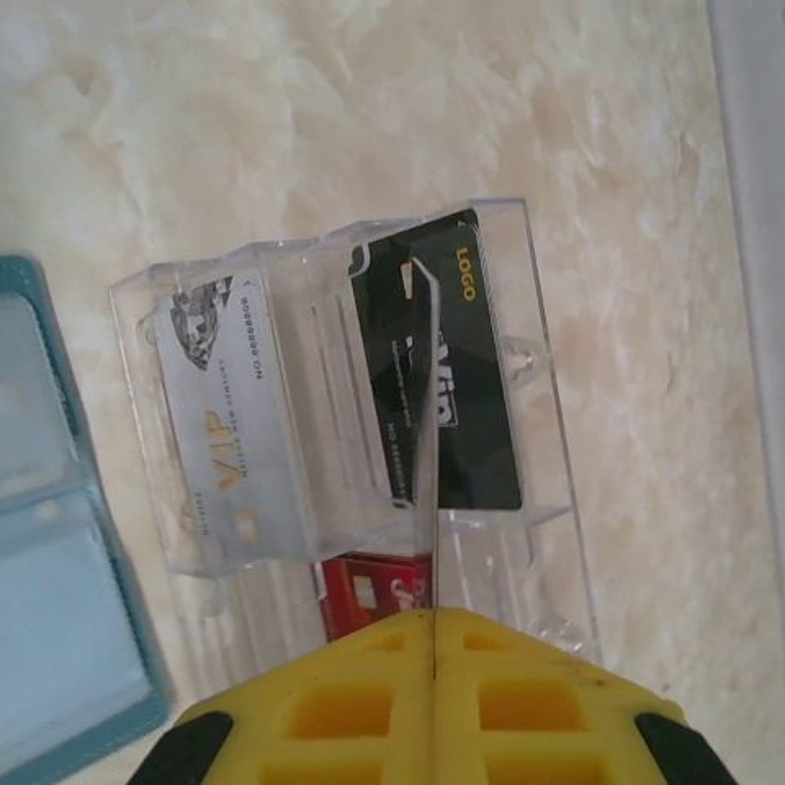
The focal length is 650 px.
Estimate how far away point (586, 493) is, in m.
0.362
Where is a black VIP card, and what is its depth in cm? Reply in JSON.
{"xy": [476, 450], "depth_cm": 19.5}
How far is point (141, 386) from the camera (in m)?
0.219
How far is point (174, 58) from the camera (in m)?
0.232
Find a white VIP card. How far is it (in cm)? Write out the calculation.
Location: (215, 344)
Edge pixels: (205, 285), (256, 558)
Size in pixels = √((256 - 205)² + (558 - 285)²) = 278 px
True size ≈ 8.9 cm
Distance = focal length × true size / size in pixels = 650 × 8.9 / 278 = 20.8 cm
